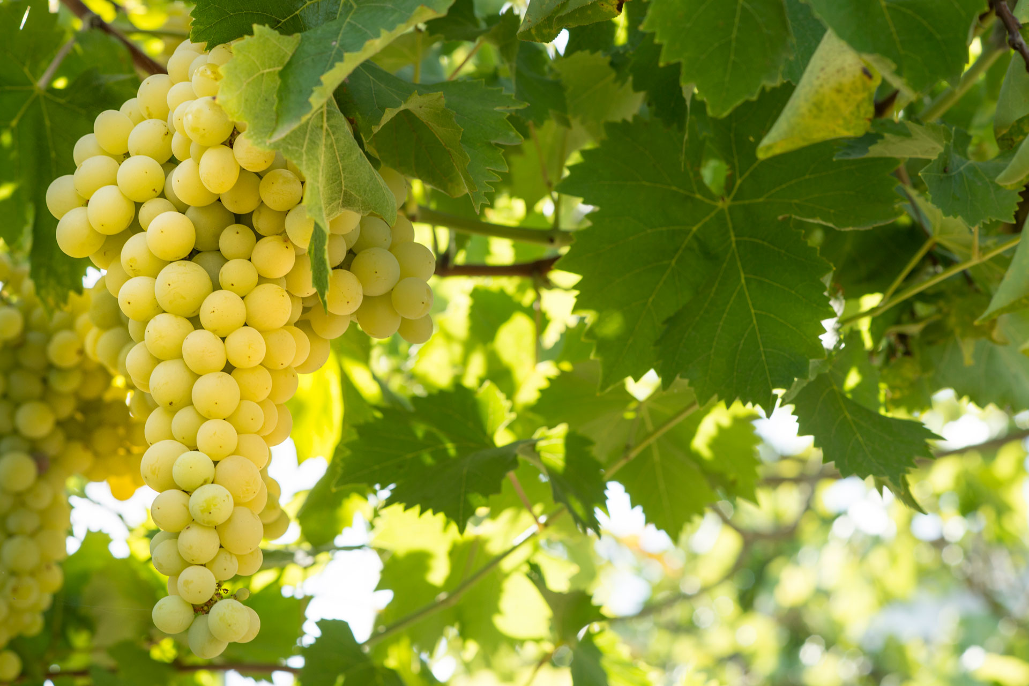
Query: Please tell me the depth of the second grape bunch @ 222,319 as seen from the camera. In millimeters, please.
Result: The second grape bunch @ 222,319 lies at roughly 380mm from the camera.
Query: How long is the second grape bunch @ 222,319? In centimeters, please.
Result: Physically, the second grape bunch @ 222,319 is about 22.3cm in length.
